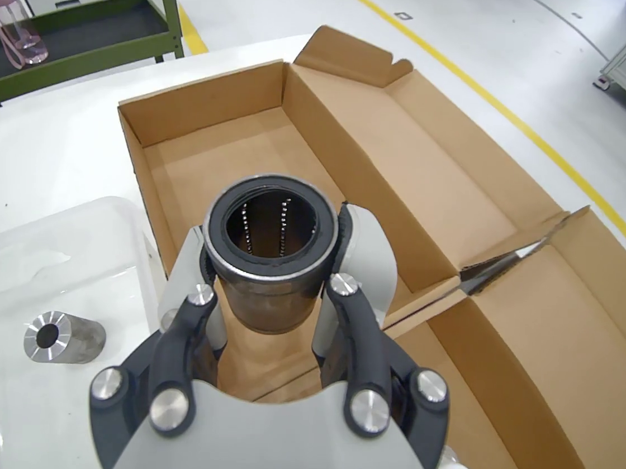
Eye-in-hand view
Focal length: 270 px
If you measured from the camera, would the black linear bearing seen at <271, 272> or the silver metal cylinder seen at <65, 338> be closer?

the black linear bearing

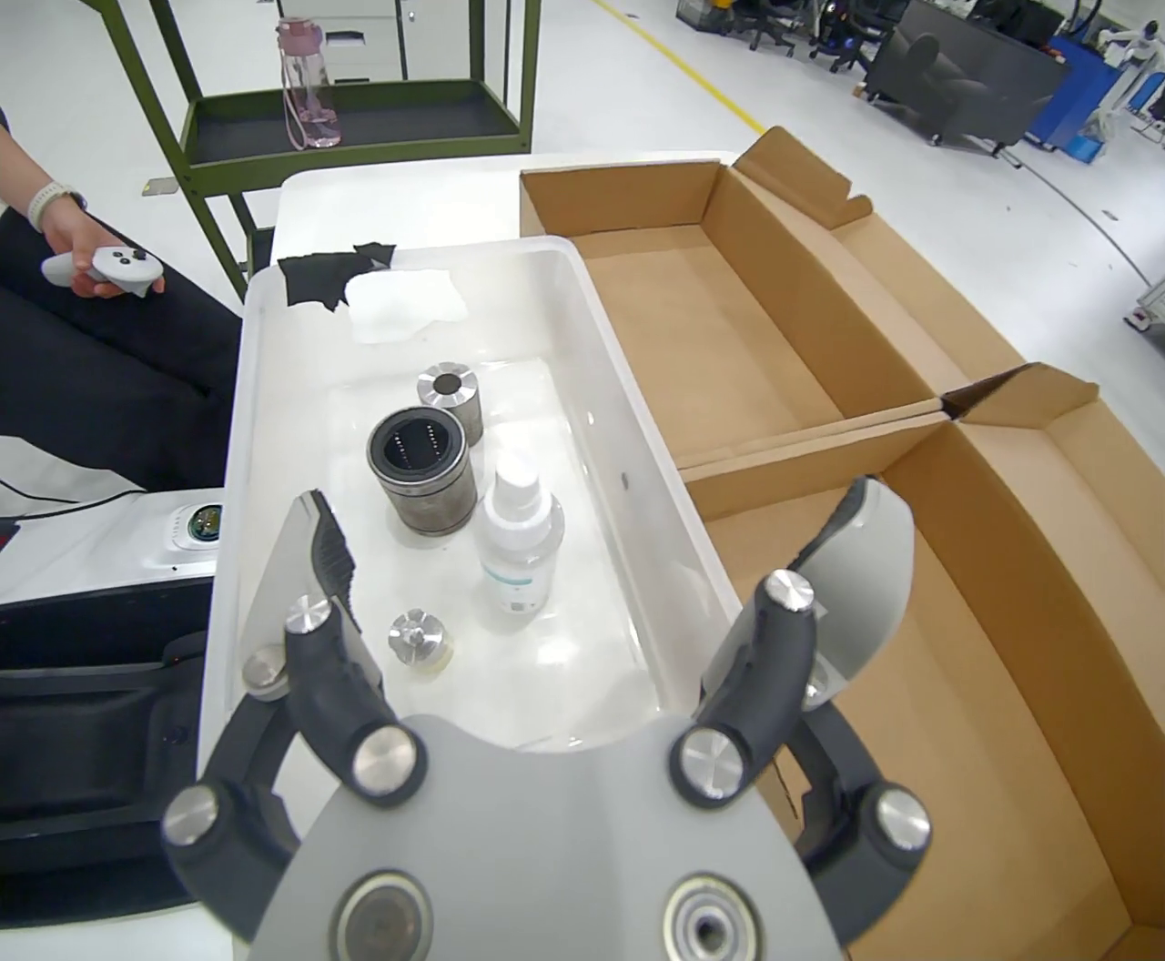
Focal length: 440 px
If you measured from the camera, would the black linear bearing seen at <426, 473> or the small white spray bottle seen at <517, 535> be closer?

the small white spray bottle

